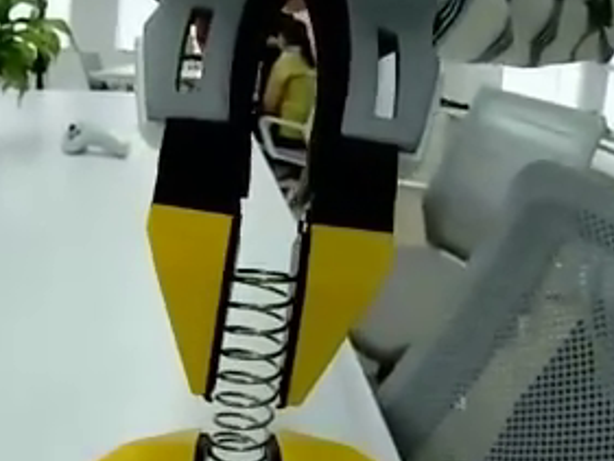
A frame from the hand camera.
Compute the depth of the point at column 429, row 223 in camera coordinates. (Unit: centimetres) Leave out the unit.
135.1
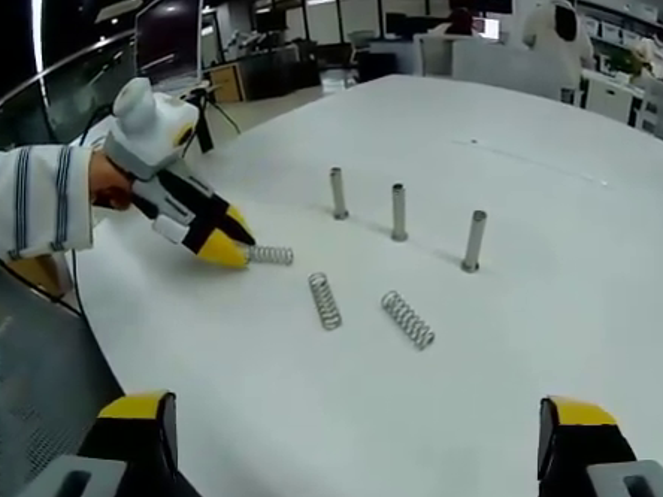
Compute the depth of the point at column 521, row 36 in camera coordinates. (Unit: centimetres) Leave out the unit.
177.3
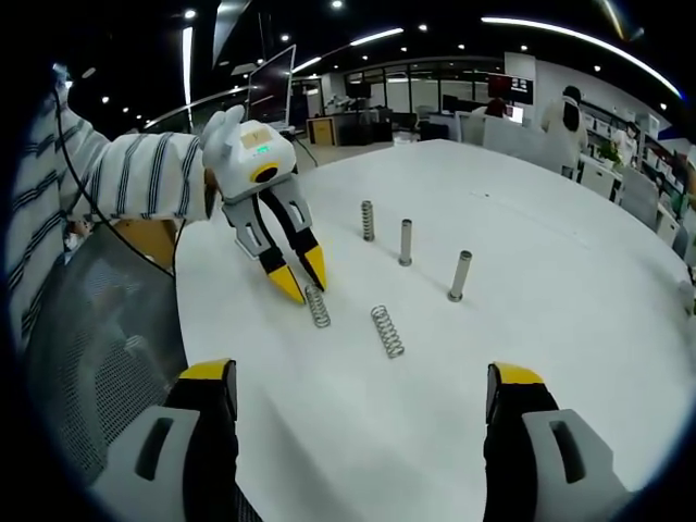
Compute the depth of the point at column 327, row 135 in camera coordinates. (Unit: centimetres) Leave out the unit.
448.1
